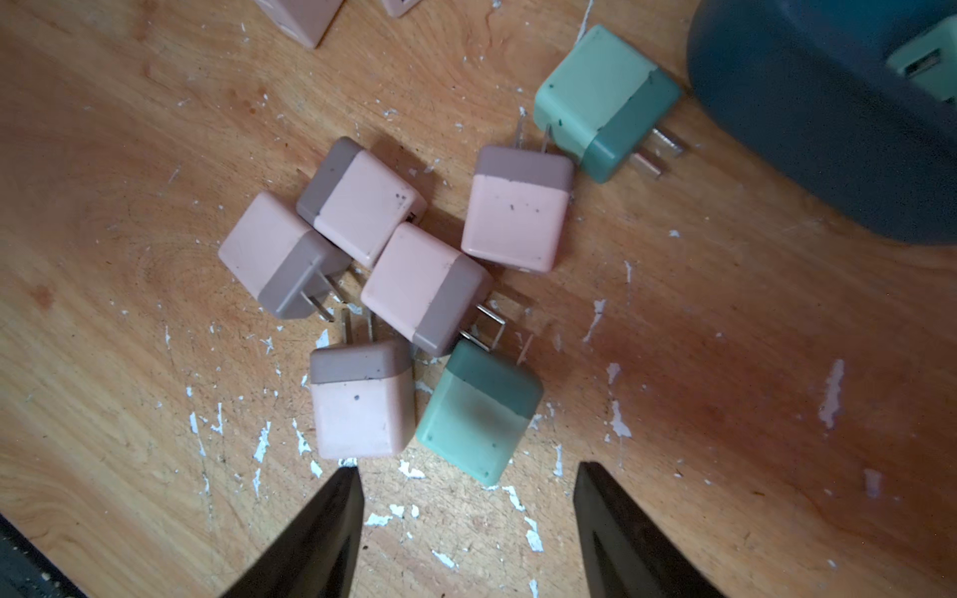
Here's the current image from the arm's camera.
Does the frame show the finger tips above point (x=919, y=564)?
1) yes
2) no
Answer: 1
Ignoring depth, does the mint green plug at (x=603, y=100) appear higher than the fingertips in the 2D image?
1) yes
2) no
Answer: 1
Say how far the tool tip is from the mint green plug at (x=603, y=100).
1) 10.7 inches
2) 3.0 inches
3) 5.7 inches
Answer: 3
